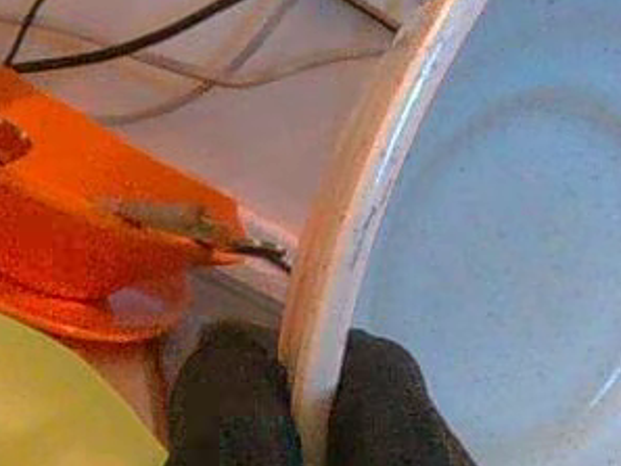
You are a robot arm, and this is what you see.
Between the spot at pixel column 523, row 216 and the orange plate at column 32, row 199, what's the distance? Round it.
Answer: 21 cm
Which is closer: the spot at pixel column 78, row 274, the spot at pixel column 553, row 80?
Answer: the spot at pixel column 553, row 80
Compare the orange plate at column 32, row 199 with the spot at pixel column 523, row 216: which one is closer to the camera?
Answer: the spot at pixel column 523, row 216
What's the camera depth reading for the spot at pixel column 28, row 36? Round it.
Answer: 53 cm
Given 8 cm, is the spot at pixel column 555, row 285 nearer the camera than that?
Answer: no
